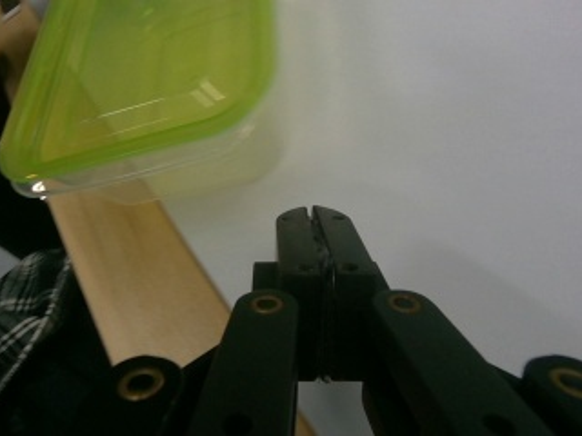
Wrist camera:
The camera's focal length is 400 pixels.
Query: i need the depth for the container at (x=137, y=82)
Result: ~21.5 centimetres
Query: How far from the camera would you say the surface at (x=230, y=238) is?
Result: ~15.9 centimetres
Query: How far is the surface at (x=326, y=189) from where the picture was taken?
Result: ~15.6 centimetres
